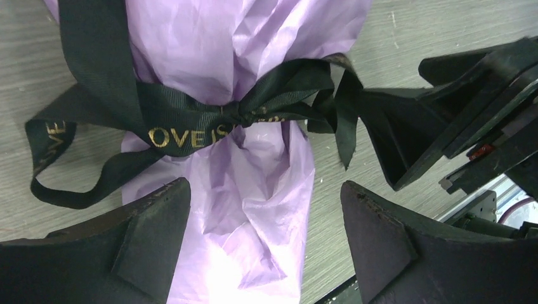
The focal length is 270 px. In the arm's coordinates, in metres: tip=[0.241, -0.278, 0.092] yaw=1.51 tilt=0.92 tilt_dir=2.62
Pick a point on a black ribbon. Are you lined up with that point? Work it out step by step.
Black ribbon: at (180, 125)
Where the gripper would land if lowered straight down: (245, 179)
Gap right in the image: about -0.042 m
Gap up in the image: about 0.034 m
Image right, in the arm's axes = (cos(yaw), sin(yaw)) = (cos(1.51), sin(1.51)) = (0.061, 0.998)
Image up, in the arm's axes = (-sin(yaw), cos(yaw)) = (-0.998, 0.061)
Move = gap right * image right + gap up * image up = -0.042 * (0.061, 0.998) + 0.034 * (-0.998, 0.061) = (-0.036, -0.040) m
Target = tip + move = (0.241, -0.278) + (-0.036, -0.040) = (0.205, -0.318) m
Length of the move = sqrt((-0.036)^2 + (-0.040)^2) = 0.054 m
Lined up (within 0.02 m)? 0.054 >= 0.02, so no
